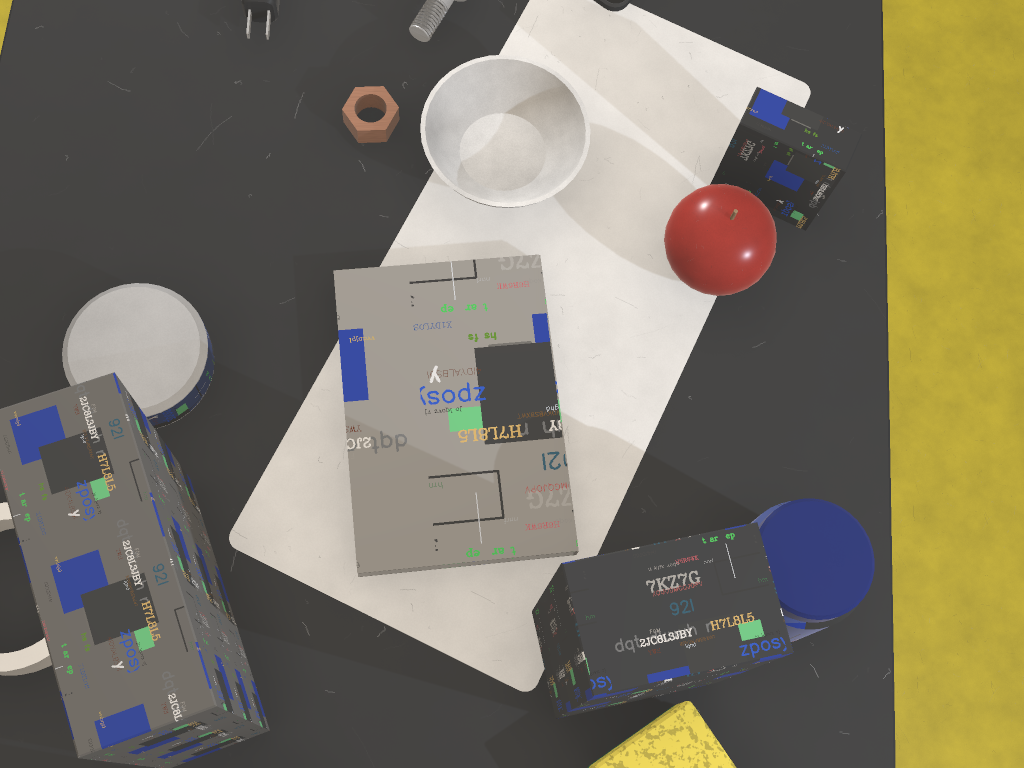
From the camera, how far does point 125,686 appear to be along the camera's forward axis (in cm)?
54.5

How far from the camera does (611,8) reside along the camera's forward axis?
2.945ft

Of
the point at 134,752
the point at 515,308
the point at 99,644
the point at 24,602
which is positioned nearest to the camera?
the point at 99,644

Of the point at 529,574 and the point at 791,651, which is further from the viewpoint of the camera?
the point at 529,574

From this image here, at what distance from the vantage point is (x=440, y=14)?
870mm

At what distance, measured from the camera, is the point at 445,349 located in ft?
2.637

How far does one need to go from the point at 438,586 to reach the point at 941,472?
1.144 meters

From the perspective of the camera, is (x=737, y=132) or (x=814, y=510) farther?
(x=737, y=132)

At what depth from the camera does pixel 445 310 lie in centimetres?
81.2

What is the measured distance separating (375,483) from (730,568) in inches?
9.65

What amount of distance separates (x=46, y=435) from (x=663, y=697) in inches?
15.16

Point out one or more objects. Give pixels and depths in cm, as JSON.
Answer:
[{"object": "book", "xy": [452, 416], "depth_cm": 79.1}, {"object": "box", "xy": [124, 581], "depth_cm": 55.8}]

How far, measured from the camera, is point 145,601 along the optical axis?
0.556m

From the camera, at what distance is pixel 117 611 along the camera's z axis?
55.4 centimetres

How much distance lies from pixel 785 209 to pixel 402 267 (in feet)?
0.829

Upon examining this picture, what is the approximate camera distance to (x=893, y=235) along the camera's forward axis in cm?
183.9

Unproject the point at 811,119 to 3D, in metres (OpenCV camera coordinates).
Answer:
(0.182, -0.161, 0.788)

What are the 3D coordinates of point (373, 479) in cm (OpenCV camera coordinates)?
(-8.3, 5.7, 77.6)
